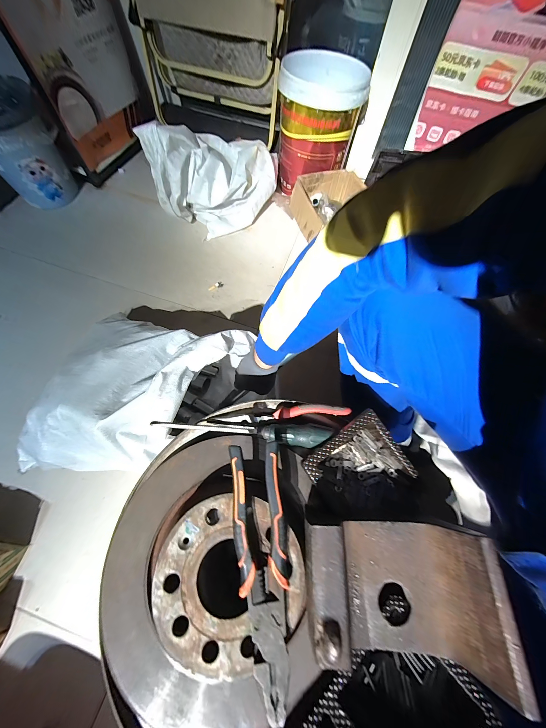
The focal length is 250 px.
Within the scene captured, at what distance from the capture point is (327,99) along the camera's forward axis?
71.7cm

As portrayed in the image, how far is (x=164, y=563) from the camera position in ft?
0.80

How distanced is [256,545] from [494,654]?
0.20 m

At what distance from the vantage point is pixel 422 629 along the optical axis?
0.23m

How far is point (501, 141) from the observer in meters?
0.15

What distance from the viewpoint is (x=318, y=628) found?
212 millimetres

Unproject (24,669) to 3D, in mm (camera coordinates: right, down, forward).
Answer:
(-455, 560, 455)

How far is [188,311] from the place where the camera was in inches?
31.50

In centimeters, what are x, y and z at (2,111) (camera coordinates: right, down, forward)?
(-80.5, -75.0, 74.4)

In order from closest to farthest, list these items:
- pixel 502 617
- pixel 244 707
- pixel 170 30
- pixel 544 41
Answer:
pixel 502 617, pixel 244 707, pixel 544 41, pixel 170 30

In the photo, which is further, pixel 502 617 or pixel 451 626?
pixel 451 626

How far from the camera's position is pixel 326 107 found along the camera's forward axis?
2.414 feet

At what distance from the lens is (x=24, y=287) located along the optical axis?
2.581 feet

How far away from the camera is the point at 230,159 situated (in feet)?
2.85

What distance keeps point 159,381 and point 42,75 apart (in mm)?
981

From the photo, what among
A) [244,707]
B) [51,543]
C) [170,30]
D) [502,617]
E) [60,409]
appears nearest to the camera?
[502,617]

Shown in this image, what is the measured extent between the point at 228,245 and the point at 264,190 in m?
0.22

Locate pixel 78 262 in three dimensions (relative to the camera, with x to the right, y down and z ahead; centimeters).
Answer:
(-64.7, -33.5, 83.1)

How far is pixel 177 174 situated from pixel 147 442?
2.437 feet

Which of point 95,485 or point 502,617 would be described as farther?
point 95,485

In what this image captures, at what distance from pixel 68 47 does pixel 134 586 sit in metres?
1.31

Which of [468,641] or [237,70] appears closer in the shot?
[468,641]

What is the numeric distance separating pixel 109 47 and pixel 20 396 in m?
1.13
